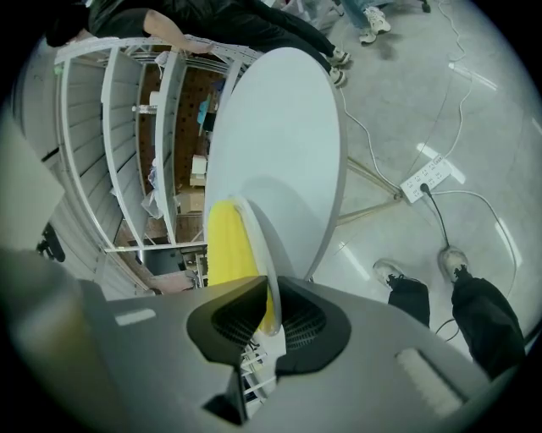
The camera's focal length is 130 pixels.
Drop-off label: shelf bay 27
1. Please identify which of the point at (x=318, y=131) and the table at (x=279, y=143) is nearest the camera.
The point at (x=318, y=131).
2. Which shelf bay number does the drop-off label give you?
The label gives shelf bay 27.
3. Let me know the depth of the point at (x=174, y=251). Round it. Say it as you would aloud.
One hundred sixty-six centimetres.
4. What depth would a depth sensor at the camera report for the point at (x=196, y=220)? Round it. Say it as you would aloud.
One hundred eighty-eight centimetres.
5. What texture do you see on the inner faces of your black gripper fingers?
They have a ribbed texture made of fine ridges.
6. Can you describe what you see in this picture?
My gripper is holding a yellow and white object near a white oval surface, with metal shelves to the left and people standing on a shiny grey floor around it.
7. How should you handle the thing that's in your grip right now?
Hold it firmly but gently.
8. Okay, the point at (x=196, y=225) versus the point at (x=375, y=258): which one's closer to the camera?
The point at (x=375, y=258).
